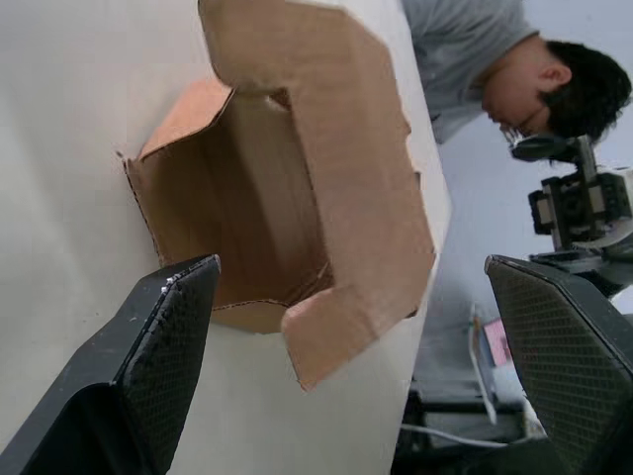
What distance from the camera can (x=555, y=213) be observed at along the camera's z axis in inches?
11.35

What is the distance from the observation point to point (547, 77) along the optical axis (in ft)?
2.685

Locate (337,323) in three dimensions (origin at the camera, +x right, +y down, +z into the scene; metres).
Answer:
(0.007, 0.024, 0.108)

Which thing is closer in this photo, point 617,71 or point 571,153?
point 571,153

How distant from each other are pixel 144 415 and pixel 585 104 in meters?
0.993

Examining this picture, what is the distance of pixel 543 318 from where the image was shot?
0.247 feet

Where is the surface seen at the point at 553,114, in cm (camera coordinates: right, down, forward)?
(51.3, -25.8, 82.4)

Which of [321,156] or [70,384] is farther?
[321,156]

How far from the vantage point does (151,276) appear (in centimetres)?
7.9

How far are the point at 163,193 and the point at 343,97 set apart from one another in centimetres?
7.2

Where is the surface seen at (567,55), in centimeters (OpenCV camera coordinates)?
(53.5, -37.7, 81.0)

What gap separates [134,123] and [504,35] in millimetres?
919

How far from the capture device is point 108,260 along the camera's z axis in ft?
0.394

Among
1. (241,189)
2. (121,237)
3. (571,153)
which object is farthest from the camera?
(571,153)

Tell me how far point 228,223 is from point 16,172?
0.251 ft

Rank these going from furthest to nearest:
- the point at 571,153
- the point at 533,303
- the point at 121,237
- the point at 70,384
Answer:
the point at 571,153, the point at 121,237, the point at 533,303, the point at 70,384

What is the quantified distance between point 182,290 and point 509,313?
0.074 meters

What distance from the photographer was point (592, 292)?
0.069 m

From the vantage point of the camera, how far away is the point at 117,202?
0.412ft

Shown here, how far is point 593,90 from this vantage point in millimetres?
794

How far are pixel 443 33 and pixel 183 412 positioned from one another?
3.048 ft

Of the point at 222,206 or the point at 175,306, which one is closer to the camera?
the point at 175,306

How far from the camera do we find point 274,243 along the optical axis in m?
0.184
